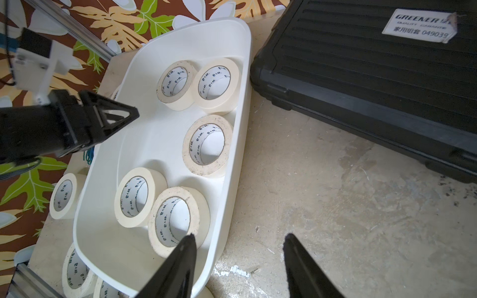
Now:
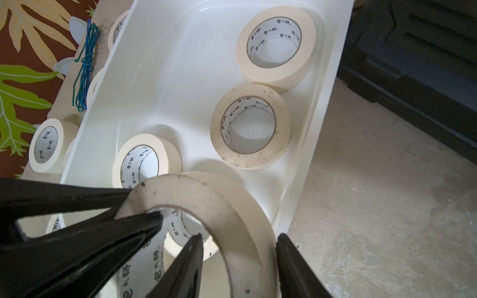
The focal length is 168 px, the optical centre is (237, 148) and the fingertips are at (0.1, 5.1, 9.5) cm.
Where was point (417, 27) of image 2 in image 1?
[289, 61]
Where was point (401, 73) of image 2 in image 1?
[286, 89]
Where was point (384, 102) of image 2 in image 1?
[294, 108]
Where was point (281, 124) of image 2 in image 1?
[228, 138]
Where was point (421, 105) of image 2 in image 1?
[307, 106]
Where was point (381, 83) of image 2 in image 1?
[283, 97]
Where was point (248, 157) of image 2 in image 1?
[209, 166]
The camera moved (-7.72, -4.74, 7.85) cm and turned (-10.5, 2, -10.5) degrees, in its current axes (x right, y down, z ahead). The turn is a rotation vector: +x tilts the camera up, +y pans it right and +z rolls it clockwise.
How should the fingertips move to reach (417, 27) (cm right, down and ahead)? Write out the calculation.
Same point in image 1: (289, 61)
Lens distortion: small
Corrected for the turn = (289, 61) rotated by (10.5, -2, 10.5) degrees = (308, 31)
Disparity in x = 308 − 417 = -109 px
Pixels from centre = 308 − 237 = 71 px
Depth = (focal length × move right − pixels from centre × move ahead) / disparity = (168 × (-7.72) − 71 × 7.85) / (-109) = (-1296.96 − 557.35) / (-109) = -1854.31 / (-109) = 17.0 cm
Right of the camera ≈ 18.4 cm
Down from the camera ≈ -11.5 cm
Offset = (right, down, depth) − fingertips = (18.4, -11.5, 17.0) − (0.1, 5.1, 9.5) = (18.3, -16.6, 7.5) cm
Between the fingers? no
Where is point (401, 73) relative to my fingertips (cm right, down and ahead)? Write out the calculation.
Same point in image 1: (286, 89)
Lens distortion: small
Corrected for the turn = (286, 89) rotated by (10.5, -2, 10.5) degrees = (297, 63)
Disparity in x = 297 − 401 = -104 px
Pixels from centre = 297 − 237 = 60 px
Depth = (focal length × move right − pixels from centre × move ahead) / disparity = (168 × (-7.72) − 60 × 7.85) / (-104) = (-1296.96 − 471) / (-104) = -1767.96 / (-104) = 17.0 cm
Right of the camera ≈ 16.7 cm
Down from the camera ≈ -7.2 cm
Offset = (right, down, depth) − fingertips = (16.7, -7.2, 17.0) − (0.1, 5.1, 9.5) = (16.6, -12.3, 7.5) cm
Between the fingers? no
